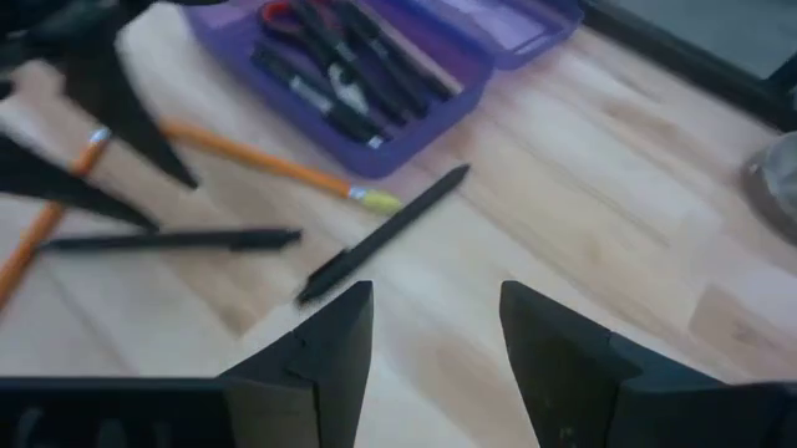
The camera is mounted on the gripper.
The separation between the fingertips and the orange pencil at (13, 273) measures 24.2 cm.
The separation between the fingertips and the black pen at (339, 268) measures 12.9 cm.
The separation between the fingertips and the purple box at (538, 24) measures 35.8 cm.
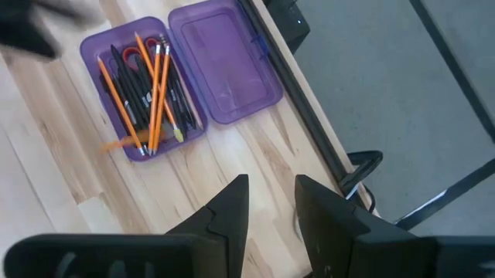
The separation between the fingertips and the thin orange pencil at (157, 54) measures 38.4 cm.
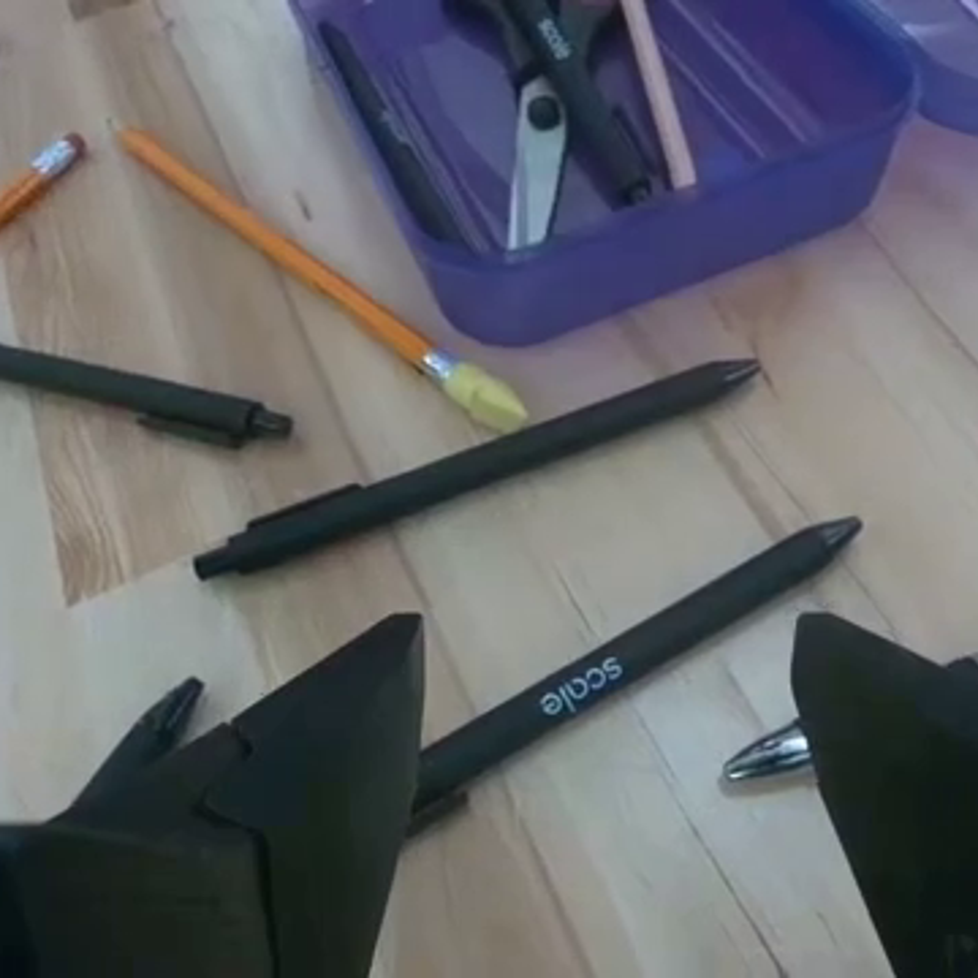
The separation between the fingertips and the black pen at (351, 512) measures 11.4 cm.
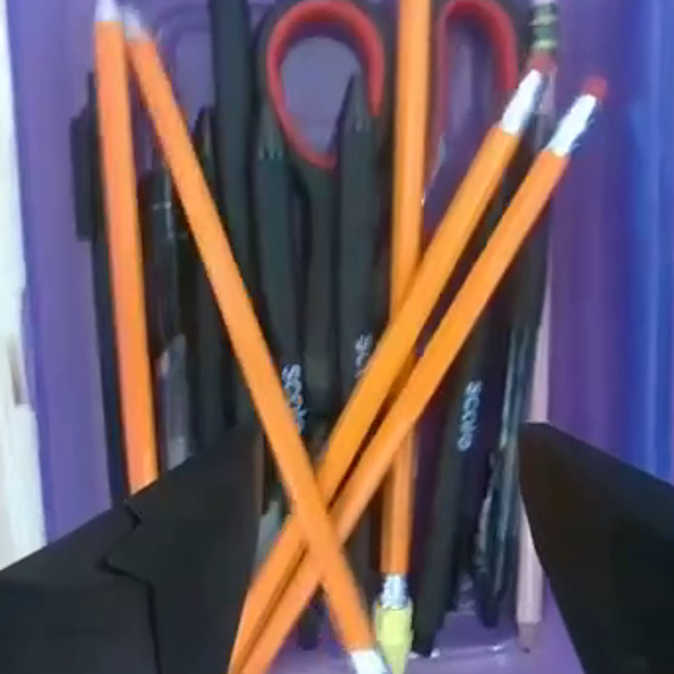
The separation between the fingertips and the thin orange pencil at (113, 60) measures 11.1 cm.
